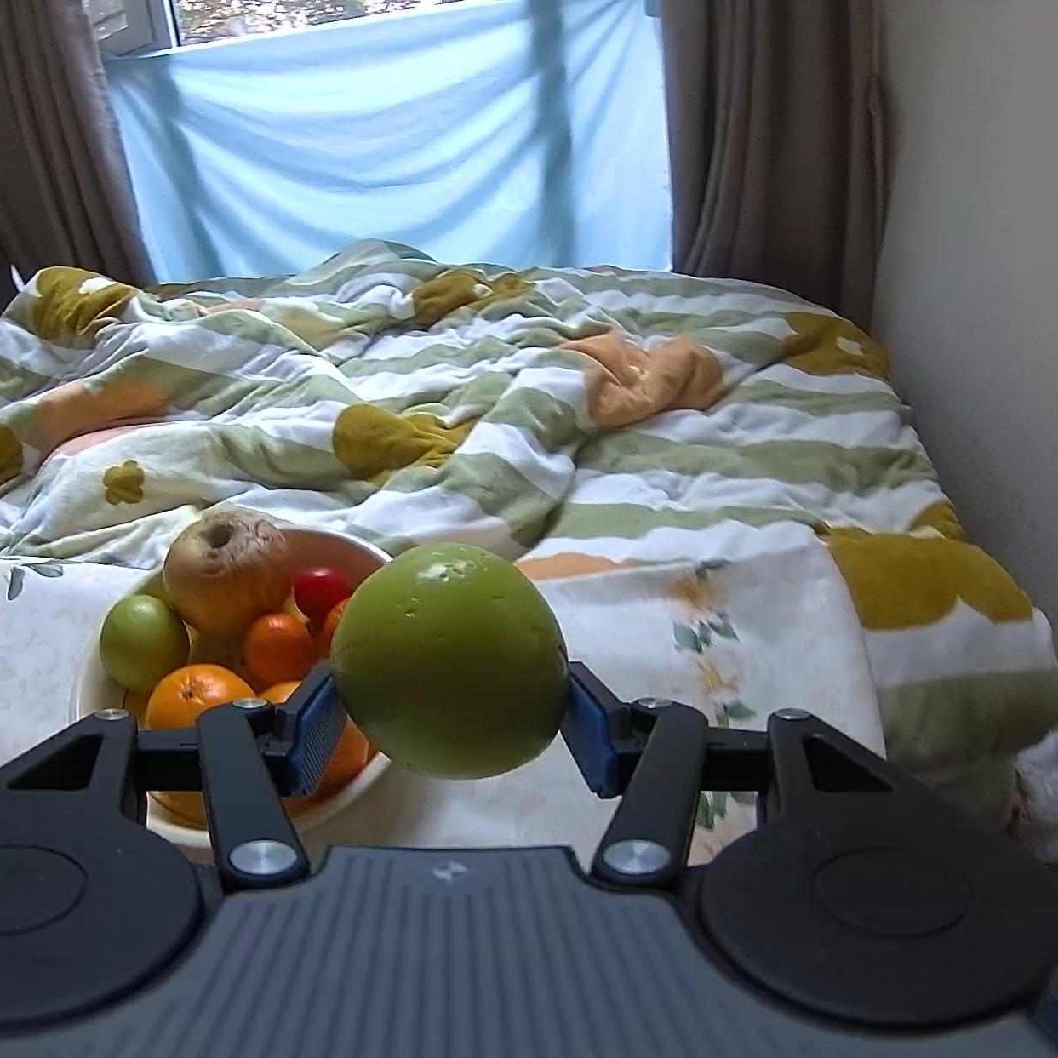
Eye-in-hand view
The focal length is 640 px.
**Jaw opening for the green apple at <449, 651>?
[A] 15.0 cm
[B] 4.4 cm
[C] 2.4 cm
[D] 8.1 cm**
[B]

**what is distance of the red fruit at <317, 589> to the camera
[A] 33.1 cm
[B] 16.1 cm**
[A]

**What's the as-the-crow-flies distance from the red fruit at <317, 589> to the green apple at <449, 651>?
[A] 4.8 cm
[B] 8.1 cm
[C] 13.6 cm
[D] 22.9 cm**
[D]

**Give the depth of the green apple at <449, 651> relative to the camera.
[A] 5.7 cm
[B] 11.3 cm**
[B]

